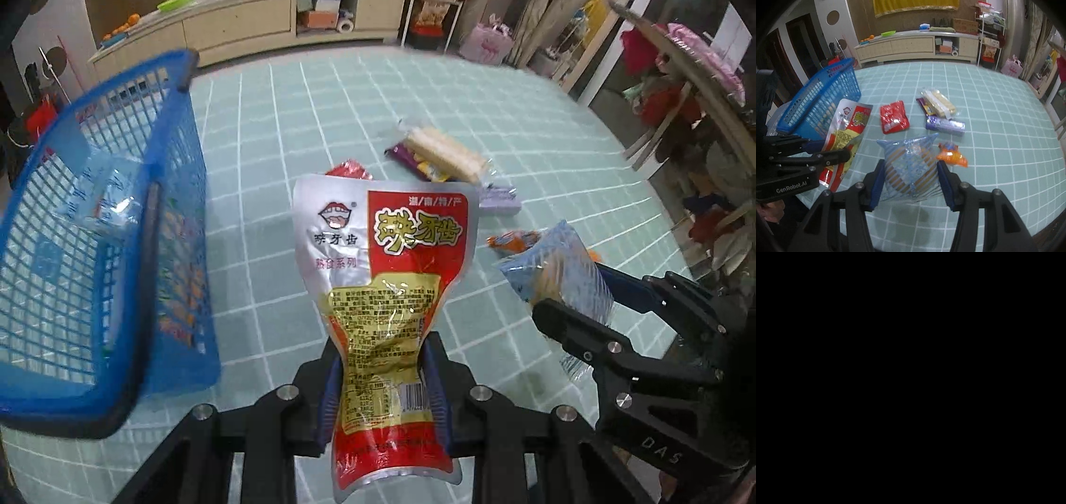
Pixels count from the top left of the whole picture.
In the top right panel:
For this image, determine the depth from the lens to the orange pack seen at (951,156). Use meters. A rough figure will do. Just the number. 0.19
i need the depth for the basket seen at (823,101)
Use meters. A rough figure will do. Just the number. 0.18
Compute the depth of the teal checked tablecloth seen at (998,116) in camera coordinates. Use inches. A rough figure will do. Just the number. 9
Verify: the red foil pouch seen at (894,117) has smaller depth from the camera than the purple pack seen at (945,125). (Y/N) N
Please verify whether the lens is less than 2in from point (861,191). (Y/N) N
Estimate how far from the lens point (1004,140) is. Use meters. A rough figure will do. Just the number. 0.20
